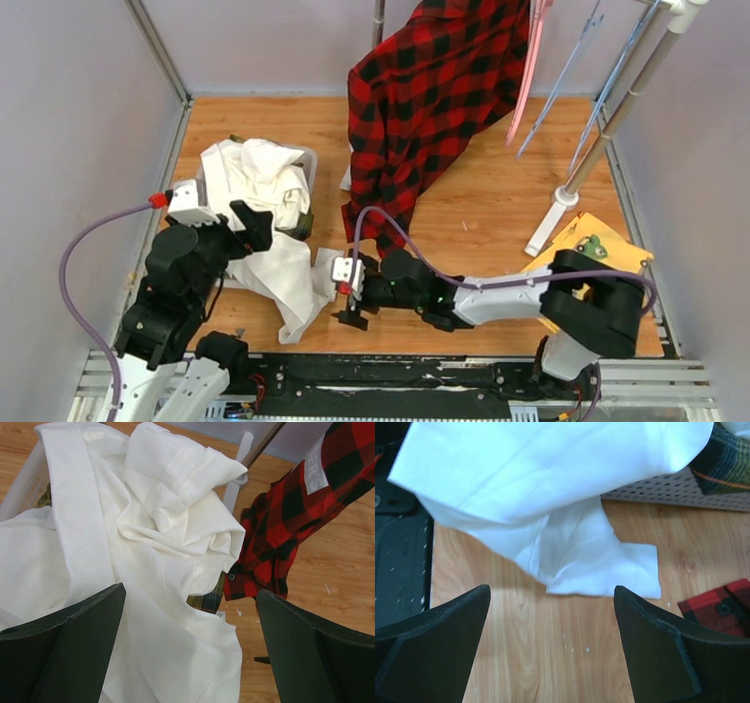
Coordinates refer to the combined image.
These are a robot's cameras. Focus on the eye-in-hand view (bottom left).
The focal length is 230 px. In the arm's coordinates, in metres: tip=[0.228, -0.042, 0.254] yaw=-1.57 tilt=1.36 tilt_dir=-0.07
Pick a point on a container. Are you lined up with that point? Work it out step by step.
Container: at (23, 483)
Where the gripper would land, going straight down: (170, 613)
Gap right in the picture ≈ -0.187 m
Gap up in the picture ≈ 0.169 m
Picture right, in the arm's axes = (cos(yaw), sin(yaw)) = (cos(-1.57), sin(-1.57)) = (0.001, -1.000)
Picture up, in the arm's axes = (-sin(yaw), cos(yaw)) = (1.000, 0.001)
Move = gap right · picture right + gap up · picture up = -0.187 · (0.001, -1.000) + 0.169 · (1.000, 0.001) = (0.169, 0.187) m
Target = tip + move = (0.228, -0.042) + (0.169, 0.187) = (0.397, 0.145) m
Length of the move = √(0.169² + 0.187²) = 0.252 m
Lined up (within 0.02 m)? 0.252 ≥ 0.02, so no
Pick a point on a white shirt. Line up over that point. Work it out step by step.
White shirt: at (159, 534)
Where the gripper would land, going straight down: (170, 613)
Gap right in the picture ≈ -0.017 m
Gap up in the picture ≈ 0.079 m
Picture right, in the arm's axes = (cos(yaw), sin(yaw)) = (cos(-1.57), sin(-1.57)) = (0.001, -1.000)
Picture up, in the arm's axes = (-sin(yaw), cos(yaw)) = (1.000, 0.001)
Move = gap right · picture right + gap up · picture up = -0.017 · (0.001, -1.000) + 0.079 · (1.000, 0.001) = (0.079, 0.017) m
Target = tip + move = (0.228, -0.042) + (0.079, 0.017) = (0.307, -0.025) m
Length of the move = √(0.079² + 0.017²) = 0.081 m
Lined up before the move (within 0.02 m)? 0.081 ≥ 0.02, so no
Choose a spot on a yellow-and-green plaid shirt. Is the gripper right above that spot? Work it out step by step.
Yellow-and-green plaid shirt: at (208, 600)
Where the gripper would land, going straight down: (170, 613)
Gap right in the picture ≈ 0.057 m
Gap up in the picture ≈ 0.035 m
Picture right, in the arm's axes = (cos(yaw), sin(yaw)) = (cos(-1.57), sin(-1.57)) = (0.001, -1.000)
Picture up, in the arm's axes = (-sin(yaw), cos(yaw)) = (1.000, 0.001)
Move = gap right · picture right + gap up · picture up = 0.057 · (0.001, -1.000) + 0.035 · (1.000, 0.001) = (0.035, -0.057) m
Target = tip + move = (0.228, -0.042) + (0.035, -0.057) = (0.263, -0.099) m
Length of the move = √(0.035² + (-0.057)²) = 0.067 m
Lined up (within 0.02 m)? 0.067 ≥ 0.02, so no
